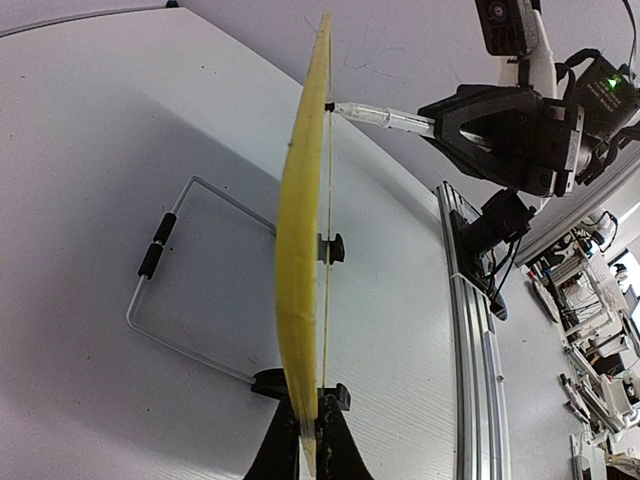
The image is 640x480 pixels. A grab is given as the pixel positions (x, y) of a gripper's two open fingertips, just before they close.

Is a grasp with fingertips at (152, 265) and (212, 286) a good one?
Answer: No

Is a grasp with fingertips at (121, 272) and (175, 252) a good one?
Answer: No

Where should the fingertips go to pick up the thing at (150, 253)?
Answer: [[139, 235], [177, 252]]

